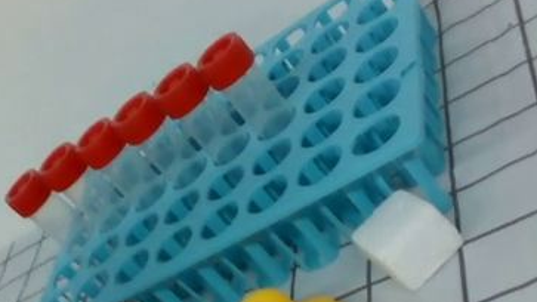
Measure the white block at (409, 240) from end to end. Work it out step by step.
Actual size ≈ 3.9 cm
Edge pixels: (378, 209), (438, 269)
Size in pixels = √((438 - 378)² + (269 - 209)²) = 85 px
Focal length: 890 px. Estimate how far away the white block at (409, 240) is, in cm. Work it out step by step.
Depth = focal length · actual size / size in pixels = 890 · 3.9 / 85 = 40.8 cm
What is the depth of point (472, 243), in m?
0.414
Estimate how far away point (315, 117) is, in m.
0.482
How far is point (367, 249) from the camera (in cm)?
41.6
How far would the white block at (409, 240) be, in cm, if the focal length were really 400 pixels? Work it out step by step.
Depth = focal length · actual size / size in pixels = 400 · 3.9 / 85 = 18.4 cm
